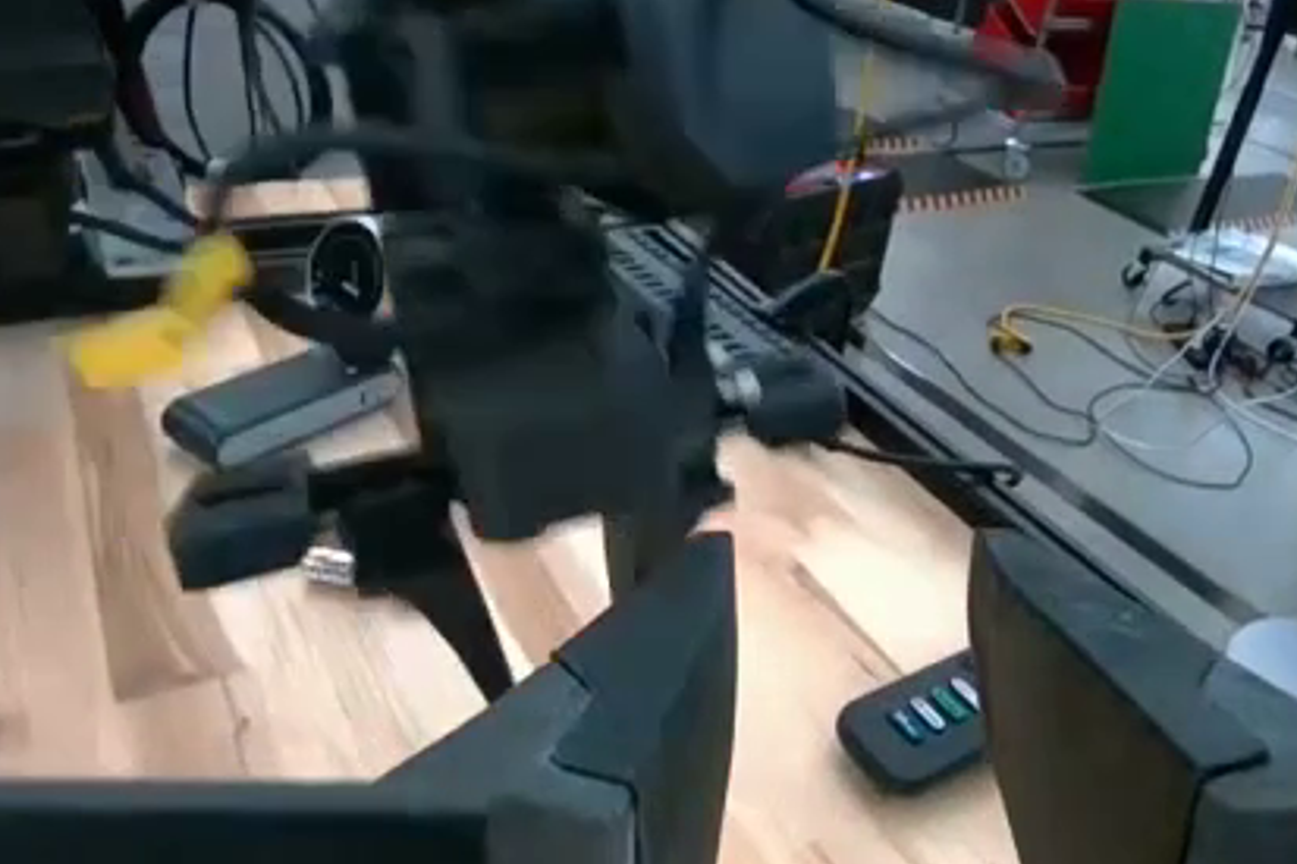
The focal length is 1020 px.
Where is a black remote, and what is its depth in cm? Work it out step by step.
Location: (912, 730)
Opposite edges: (898, 683), (942, 777)
Size in the image = √((942 − 898)² + (777 − 683)²) = 104 px
Physical size ≈ 3.7 cm
Distance = focal length × physical size / size in the image = 1020 × 3.7 / 104 = 36.3 cm
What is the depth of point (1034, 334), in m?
2.887
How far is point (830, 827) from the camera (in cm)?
34.0
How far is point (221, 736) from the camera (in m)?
0.333
